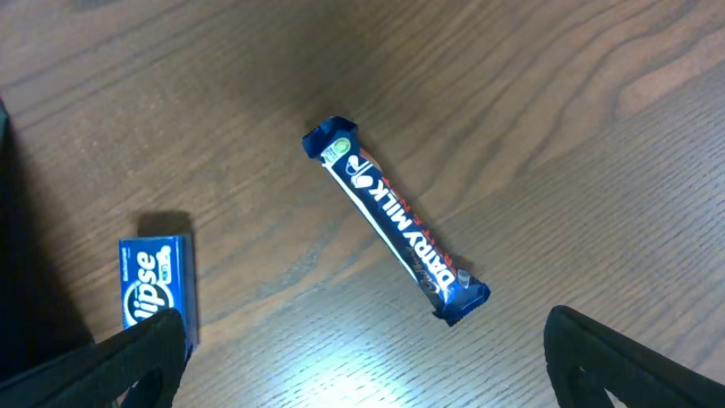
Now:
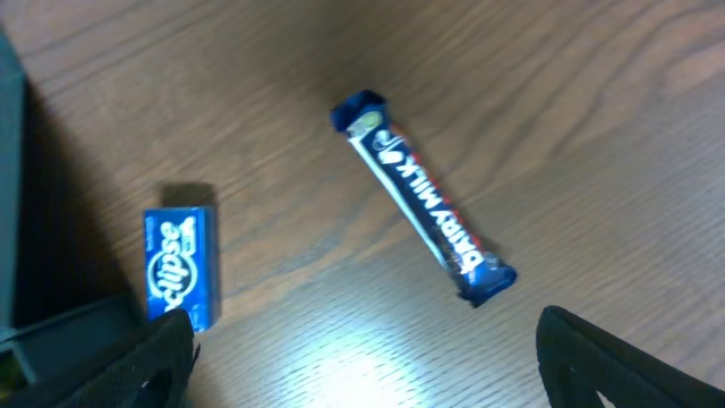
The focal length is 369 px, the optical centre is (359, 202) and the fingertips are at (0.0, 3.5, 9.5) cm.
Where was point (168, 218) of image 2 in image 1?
[143, 248]
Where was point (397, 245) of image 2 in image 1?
[373, 265]
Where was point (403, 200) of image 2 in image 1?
[376, 222]
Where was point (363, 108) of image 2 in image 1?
[334, 134]
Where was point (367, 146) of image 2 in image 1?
[340, 171]
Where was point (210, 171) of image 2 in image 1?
[185, 199]
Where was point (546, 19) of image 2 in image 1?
[507, 45]
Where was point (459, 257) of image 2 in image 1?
[433, 277]
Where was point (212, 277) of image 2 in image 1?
[189, 304]
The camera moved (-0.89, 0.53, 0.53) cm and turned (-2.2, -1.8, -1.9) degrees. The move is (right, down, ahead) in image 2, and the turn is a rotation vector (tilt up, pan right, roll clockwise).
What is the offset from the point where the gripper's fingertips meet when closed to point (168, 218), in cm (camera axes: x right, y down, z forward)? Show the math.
In image 1: (143, 248)
Lens distortion: small
Corrected for the turn = (143, 248) rotated by (2.2, 1.8, 1.9) degrees = (158, 226)
Parallax in x = 158 - 168 = -10 px
Pixels from centre = 158 - 359 = -201 px
Depth = (focal length * move right - pixels from centre * move ahead) / parallax = (369 * (-0.89) - (-201) * 0.53) / (-10) = (-328.41 - (-106.53)) / (-10) = -221.88 / (-10) = 22.2 cm
Right of the camera = (x - centre x) * depth / focal length = (168 - 359) * 22.2 / 369 = -11.5 cm
Down from the camera = (y - centre y) * depth / focal length = (218 - 202) * 22.2 / 369 = 1.0 cm
Offset = (right, down, depth) - fingertips = (-11.5, 1.0, 22.2) - (0.0, 3.5, 9.5) = (-11.5, -2.5, 12.7) cm
Would closing now pinch that exact spot? no
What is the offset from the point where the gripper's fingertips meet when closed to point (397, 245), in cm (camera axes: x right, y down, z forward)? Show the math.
In image 1: (373, 265)
Lens distortion: small
Corrected for the turn = (373, 265) rotated by (2.2, 1.8, 1.9) degrees = (383, 251)
Parallax in x = 383 - 397 = -14 px
Pixels from centre = 383 - 359 = 24 px
Depth = (focal length * move right - pixels from centre * move ahead) / parallax = (369 * (-0.89) - 24 * 0.53) / (-14) = (-328.41 - 12.72) / (-14) = -341.13 / (-14) = 24.4 cm
Right of the camera = (x - centre x) * depth / focal length = (397 - 359) * 24.4 / 369 = 2.5 cm
Down from the camera = (y - centre y) * depth / focal length = (245 - 202) * 24.4 / 369 = 2.8 cm
Offset = (right, down, depth) - fingertips = (2.5, 2.8, 24.4) - (0.0, 3.5, 9.5) = (2.5, -0.7, 14.9) cm
Would closing now pinch that exact spot? no
